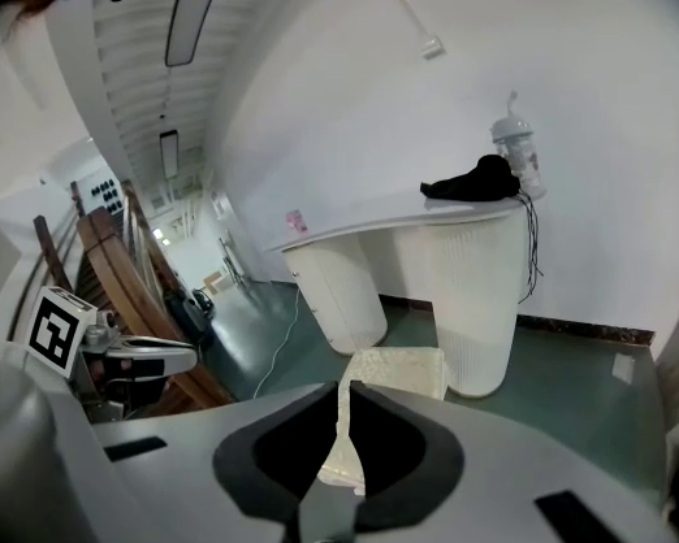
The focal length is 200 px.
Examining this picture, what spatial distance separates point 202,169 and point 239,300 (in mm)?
2271

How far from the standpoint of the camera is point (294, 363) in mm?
1186

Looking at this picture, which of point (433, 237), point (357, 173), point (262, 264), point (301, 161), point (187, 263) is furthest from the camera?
point (187, 263)

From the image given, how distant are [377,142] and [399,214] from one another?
25.00 inches

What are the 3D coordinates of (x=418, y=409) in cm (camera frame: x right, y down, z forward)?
(3.5, 6.1, 7.2)

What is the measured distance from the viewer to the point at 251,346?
1547mm

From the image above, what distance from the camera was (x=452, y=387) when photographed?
2.048 feet

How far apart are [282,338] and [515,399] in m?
1.499

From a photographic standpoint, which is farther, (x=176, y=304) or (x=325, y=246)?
(x=176, y=304)

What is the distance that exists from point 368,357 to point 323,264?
458 mm

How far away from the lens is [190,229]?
13.235 ft

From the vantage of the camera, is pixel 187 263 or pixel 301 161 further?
pixel 187 263

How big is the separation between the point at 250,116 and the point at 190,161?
6.854 ft

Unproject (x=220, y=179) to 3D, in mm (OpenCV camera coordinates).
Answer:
(-1621, -1263, 2352)

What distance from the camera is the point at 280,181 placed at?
149.0 cm

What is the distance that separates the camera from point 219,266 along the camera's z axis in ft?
13.346

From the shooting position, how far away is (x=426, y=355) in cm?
45.1

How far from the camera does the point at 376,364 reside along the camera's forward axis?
0.490m

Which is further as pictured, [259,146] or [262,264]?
[262,264]

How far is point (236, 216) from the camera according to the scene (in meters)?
2.516

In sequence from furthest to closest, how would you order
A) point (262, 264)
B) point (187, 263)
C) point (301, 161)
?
point (187, 263) > point (262, 264) > point (301, 161)

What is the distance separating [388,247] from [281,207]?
3.411 ft

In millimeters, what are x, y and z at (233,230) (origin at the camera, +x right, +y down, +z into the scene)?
(-1656, -652, 2867)
